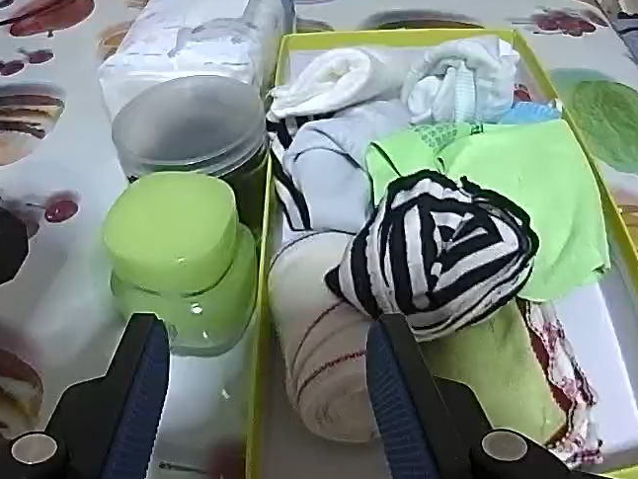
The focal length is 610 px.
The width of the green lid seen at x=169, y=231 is 0.050 m.
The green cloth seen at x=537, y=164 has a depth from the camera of 0.224 m.
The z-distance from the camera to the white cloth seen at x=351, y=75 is 0.246 m.
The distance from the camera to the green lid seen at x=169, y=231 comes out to 0.216 m.
